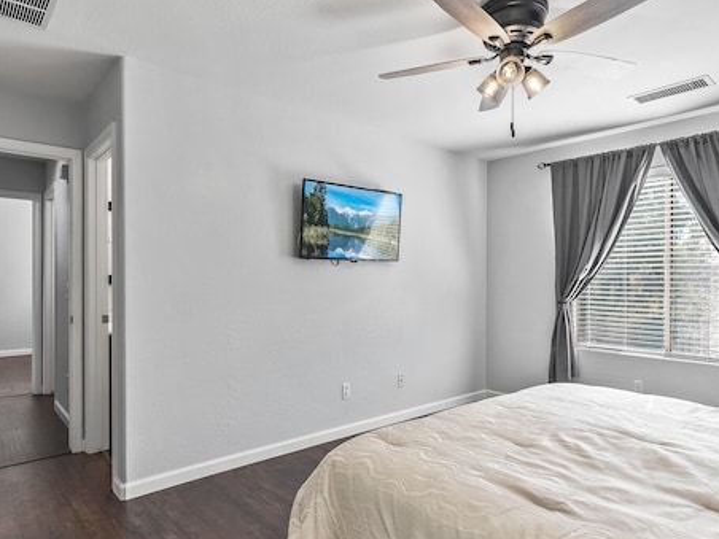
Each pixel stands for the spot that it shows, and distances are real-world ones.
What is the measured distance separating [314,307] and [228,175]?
1163 mm

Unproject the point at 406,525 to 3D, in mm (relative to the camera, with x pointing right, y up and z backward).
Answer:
(152, -826, -1543)

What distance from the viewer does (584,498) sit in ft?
4.78

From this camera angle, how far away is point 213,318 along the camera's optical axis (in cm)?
330

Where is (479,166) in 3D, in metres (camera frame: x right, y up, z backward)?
(1.27, 1.09, -5.15)

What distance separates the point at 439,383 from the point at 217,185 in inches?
111

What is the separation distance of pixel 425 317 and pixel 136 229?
265 centimetres

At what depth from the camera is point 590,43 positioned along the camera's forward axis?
265 cm

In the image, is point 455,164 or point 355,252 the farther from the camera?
point 455,164

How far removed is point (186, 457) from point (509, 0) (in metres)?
3.12

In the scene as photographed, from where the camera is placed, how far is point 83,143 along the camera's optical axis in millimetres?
3723

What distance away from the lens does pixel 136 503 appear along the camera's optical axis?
9.27 feet

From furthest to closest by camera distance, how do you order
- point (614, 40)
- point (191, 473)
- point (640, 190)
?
point (640, 190) > point (191, 473) > point (614, 40)

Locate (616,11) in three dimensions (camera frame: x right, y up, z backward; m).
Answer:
(0.98, 0.98, -1.85)

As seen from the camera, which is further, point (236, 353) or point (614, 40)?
point (236, 353)

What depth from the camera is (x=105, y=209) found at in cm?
368

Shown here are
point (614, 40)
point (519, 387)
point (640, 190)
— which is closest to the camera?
point (614, 40)

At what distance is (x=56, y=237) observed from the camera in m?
4.76

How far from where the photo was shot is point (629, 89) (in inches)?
129

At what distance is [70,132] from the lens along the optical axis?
12.1 ft

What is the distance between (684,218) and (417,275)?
223cm

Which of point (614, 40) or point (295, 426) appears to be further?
point (295, 426)

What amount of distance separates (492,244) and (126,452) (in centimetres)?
383
